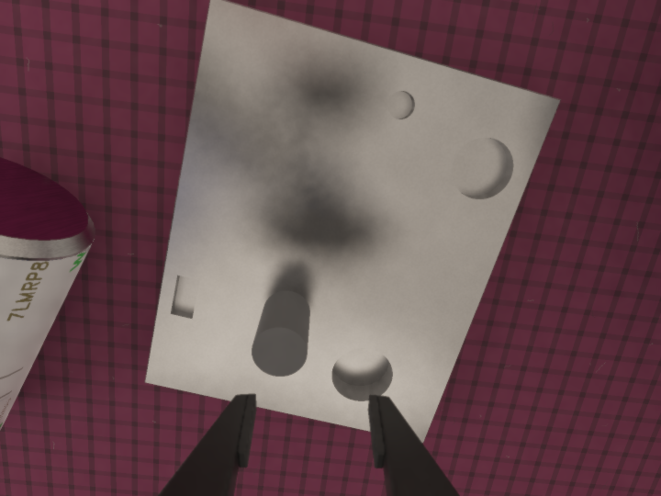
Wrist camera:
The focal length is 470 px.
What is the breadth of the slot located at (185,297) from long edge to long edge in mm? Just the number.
9
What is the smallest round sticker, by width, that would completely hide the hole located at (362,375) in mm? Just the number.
27
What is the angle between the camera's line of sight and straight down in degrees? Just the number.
18
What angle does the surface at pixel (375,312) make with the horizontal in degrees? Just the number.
0
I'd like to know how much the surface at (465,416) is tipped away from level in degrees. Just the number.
0
